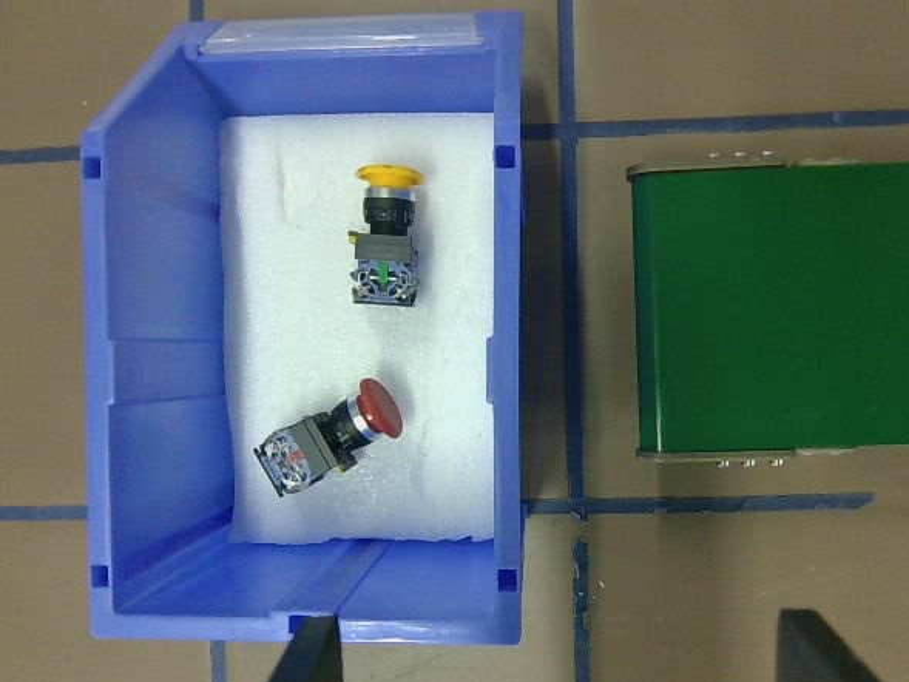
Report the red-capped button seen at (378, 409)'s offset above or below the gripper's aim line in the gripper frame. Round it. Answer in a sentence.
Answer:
Aligning the fingers with the red-capped button seen at (378, 409), as seen in the wrist camera, takes a vertical move of 1 cm up.
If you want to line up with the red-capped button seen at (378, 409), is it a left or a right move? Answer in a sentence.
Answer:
Aligning the TCP with the red-capped button seen at (378, 409) requires a shift to the left.
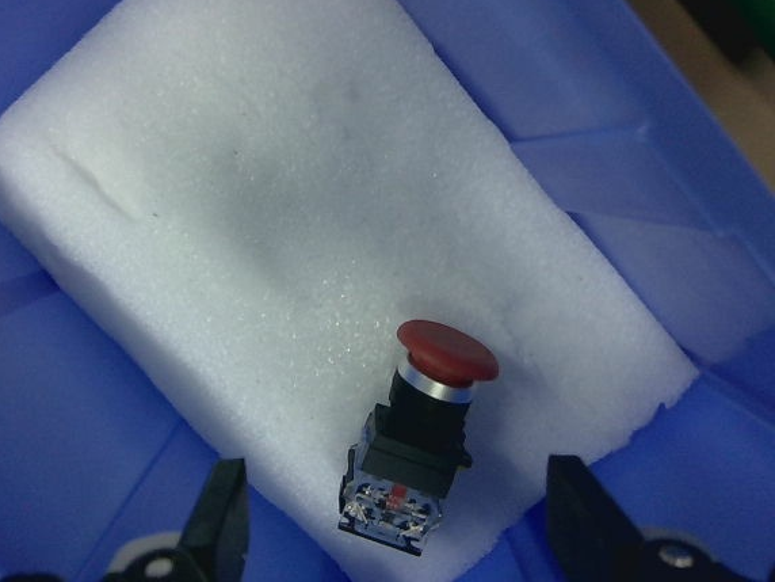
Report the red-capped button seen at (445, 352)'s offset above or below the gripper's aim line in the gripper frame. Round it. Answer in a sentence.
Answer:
Aligning the fingers with the red-capped button seen at (445, 352), as seen in the wrist camera, takes a vertical move of 2 cm up.
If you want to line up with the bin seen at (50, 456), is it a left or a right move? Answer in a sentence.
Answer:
Aligning the TCP with the bin seen at (50, 456) requires a shift to the left.
